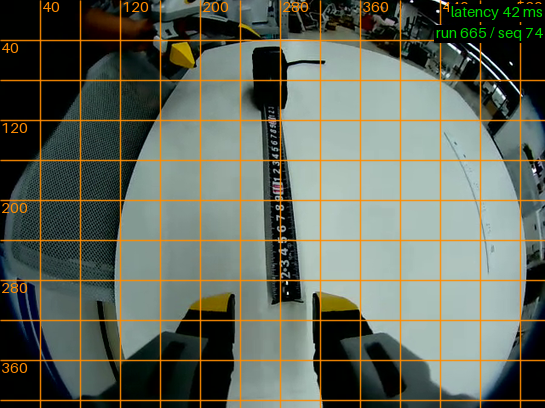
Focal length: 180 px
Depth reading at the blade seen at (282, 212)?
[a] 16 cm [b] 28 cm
a
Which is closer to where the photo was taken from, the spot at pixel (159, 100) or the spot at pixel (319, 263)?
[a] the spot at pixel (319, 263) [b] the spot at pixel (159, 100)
a
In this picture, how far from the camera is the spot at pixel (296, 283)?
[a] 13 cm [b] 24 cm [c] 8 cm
a
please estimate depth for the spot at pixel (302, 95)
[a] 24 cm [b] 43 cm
a
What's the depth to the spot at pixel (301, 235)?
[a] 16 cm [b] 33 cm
a
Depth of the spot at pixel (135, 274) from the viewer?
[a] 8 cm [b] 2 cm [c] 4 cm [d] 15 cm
d
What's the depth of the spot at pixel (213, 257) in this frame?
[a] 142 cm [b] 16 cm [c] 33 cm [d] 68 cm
b
